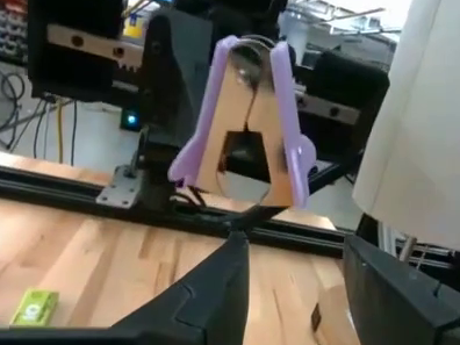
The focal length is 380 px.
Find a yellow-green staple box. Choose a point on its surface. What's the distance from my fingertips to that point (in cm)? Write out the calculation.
Where the fingertips would meet: pixel (298, 251), depth ~ 11.0 cm
Yellow-green staple box: pixel (36, 306), depth ~ 34.6 cm
Ahead = object depth - fingertip depth = 34.6 - 11.0 = 23.6 cm
Right of the fingertips ~ -22.1 cm
Down from the fingertips ~ 9.3 cm
Distance = sqrt(ahead**2 + right**2 + down**2) = sqrt(23.6**2 + (-22.1)**2 + 9.3**2) = 33.6 cm
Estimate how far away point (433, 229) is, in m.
0.331
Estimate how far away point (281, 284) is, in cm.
52.1
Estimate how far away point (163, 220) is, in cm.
57.4
